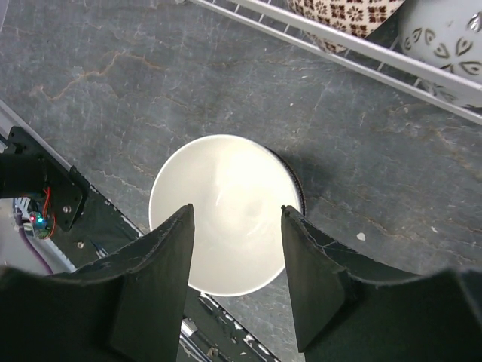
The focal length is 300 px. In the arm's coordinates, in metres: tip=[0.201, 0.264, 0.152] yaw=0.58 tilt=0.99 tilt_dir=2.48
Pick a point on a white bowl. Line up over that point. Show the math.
White bowl: pixel (236, 185)
Spot straight below the gripper: (302, 203)
Offset right in the image ≈ -0.052 m
Offset up in the image ≈ 0.017 m
Image right, in the arm's axes = (cos(yaw), sin(yaw)) = (cos(0.58), sin(0.58)) = (0.836, 0.548)
Image up, in the arm's axes = (-sin(yaw), cos(yaw)) = (-0.548, 0.836)
Move = offset right × image right + offset up × image up = -0.052 × (0.836, 0.548) + 0.017 × (-0.548, 0.836) = (-0.053, -0.014) m
New position = tip + move = (0.201, 0.264) + (-0.053, -0.014) = (0.148, 0.250) m
Distance to move = √((-0.053)² + (-0.014)²) = 0.055 m
Lined up already (within 0.02 m)? 0.055 ≥ 0.02, so no
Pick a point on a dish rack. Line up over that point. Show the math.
Dish rack: pixel (375, 58)
Spot straight below the gripper: (302, 203)
Offset right in the image ≈ 0.066 m
Offset up in the image ≈ 0.084 m
Image right, in the arm's axes = (cos(yaw), sin(yaw)) = (cos(0.58), sin(0.58)) = (0.836, 0.548)
Image up, in the arm's axes = (-sin(yaw), cos(yaw)) = (-0.548, 0.836)
Move = offset right × image right + offset up × image up = 0.066 × (0.836, 0.548) + 0.084 × (-0.548, 0.836) = (0.009, 0.106) m
New position = tip + move = (0.201, 0.264) + (0.009, 0.106) = (0.210, 0.370) m
Distance to move = √(0.009² + 0.106²) = 0.106 m
Lined up already (within 0.02 m)? 0.106 ≥ 0.02, so no
